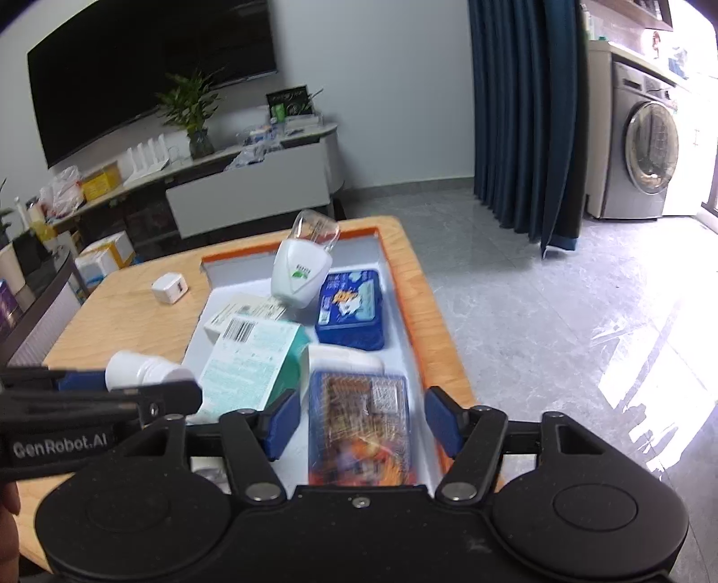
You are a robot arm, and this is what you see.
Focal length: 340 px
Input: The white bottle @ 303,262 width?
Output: 53 millimeters
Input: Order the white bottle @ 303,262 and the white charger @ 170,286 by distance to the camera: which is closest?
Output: The white bottle
